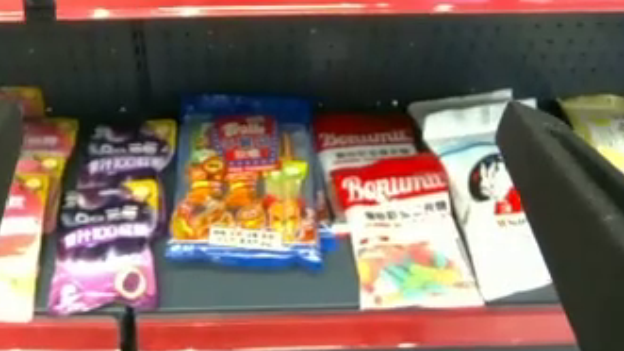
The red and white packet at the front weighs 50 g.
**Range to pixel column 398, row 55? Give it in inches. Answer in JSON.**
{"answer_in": 30.8}

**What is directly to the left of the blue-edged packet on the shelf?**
The purple packets

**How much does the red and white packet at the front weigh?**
The red and white packet at the front weighs 50 g.

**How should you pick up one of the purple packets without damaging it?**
Pinch it gently by its sealed edge so the soft packaging doesn't tear or get crushed.

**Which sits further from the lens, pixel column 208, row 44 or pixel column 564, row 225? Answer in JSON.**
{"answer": "pixel column 208, row 44"}

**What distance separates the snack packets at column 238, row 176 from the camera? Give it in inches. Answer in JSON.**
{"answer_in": 27.2}

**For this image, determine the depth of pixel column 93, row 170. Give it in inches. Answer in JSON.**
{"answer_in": 27.7}

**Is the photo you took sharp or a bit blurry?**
A bit blurry

